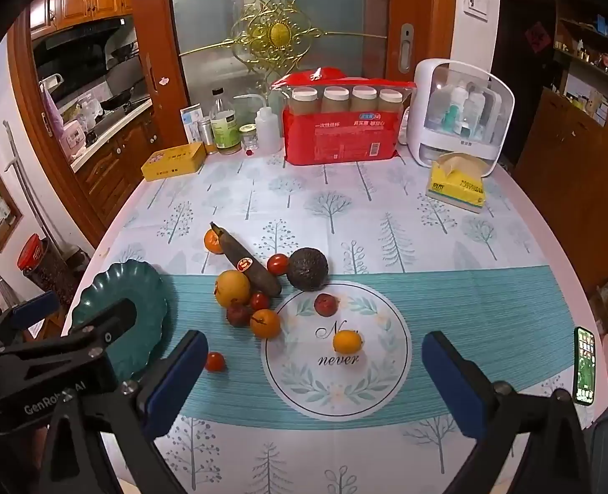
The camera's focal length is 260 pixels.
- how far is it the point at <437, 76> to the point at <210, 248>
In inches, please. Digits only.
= 24
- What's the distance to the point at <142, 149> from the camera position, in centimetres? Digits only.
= 151
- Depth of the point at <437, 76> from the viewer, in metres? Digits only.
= 0.44
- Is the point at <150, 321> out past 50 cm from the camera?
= no
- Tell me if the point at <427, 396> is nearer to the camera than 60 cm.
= yes
